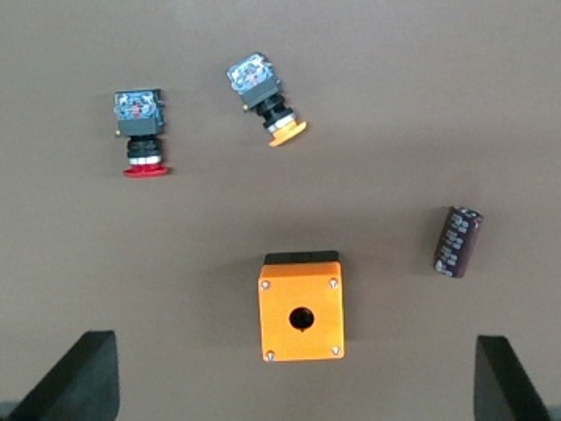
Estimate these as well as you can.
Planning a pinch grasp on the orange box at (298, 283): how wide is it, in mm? 71mm
